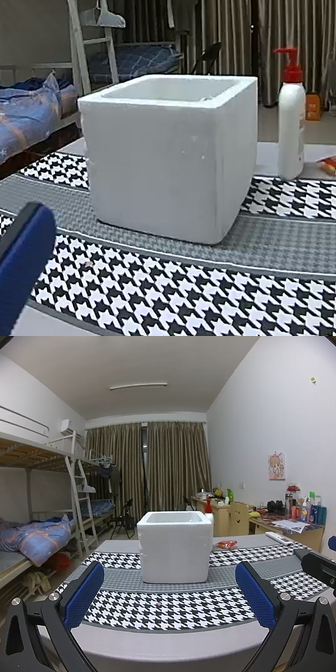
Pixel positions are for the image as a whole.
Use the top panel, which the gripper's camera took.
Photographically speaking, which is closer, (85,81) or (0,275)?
(0,275)

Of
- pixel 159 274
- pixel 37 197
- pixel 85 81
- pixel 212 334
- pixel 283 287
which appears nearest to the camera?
pixel 212 334

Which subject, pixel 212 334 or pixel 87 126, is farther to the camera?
pixel 87 126

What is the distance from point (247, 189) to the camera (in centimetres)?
49.8

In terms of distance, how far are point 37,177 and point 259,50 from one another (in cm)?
353.6

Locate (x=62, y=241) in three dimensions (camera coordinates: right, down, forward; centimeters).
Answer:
(-12.3, 8.8, 42.4)

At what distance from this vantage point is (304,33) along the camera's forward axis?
3.425 m

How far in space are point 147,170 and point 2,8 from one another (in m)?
2.847

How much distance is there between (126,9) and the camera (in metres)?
4.027

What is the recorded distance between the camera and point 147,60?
3.508 meters

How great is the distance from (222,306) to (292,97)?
31.2 cm

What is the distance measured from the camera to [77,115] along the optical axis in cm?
215.5

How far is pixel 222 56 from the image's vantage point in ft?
12.503

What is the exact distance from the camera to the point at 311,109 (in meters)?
3.245

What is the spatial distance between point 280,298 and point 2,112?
1.519 metres

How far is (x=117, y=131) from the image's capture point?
1.300 ft

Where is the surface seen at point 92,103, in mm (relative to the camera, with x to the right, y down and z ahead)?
(-83, -68, 399)

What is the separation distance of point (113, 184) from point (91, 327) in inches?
6.89

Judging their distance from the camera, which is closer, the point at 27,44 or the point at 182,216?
the point at 182,216

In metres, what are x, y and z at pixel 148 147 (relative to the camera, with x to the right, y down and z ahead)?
(-0.020, -0.021, 0.386)

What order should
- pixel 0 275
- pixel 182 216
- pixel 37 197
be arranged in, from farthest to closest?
pixel 37 197 → pixel 182 216 → pixel 0 275

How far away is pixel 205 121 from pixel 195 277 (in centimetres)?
15.2

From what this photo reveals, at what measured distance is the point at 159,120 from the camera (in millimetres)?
369
